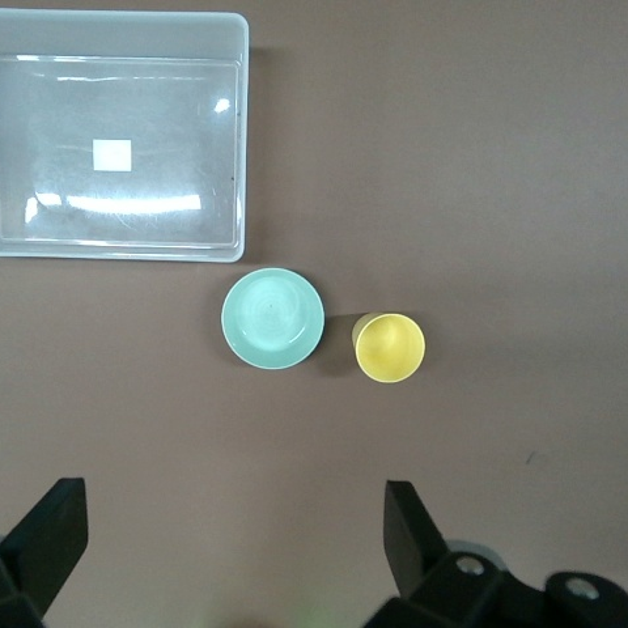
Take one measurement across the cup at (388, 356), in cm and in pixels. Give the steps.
True span: about 7.8 cm
Edge pixels: (388, 313), (388, 382)
Span in the image = 382 - 313 = 69 px
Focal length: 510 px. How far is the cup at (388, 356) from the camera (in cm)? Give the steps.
Depth = focal length * true span / span in the image = 510 * 7.8 / 69 = 57.7 cm
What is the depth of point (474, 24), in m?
0.580
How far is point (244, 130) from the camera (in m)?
0.514
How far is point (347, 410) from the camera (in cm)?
65.5
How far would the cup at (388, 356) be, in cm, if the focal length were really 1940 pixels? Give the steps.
Depth = focal length * true span / span in the image = 1940 * 7.8 / 69 = 219.3 cm
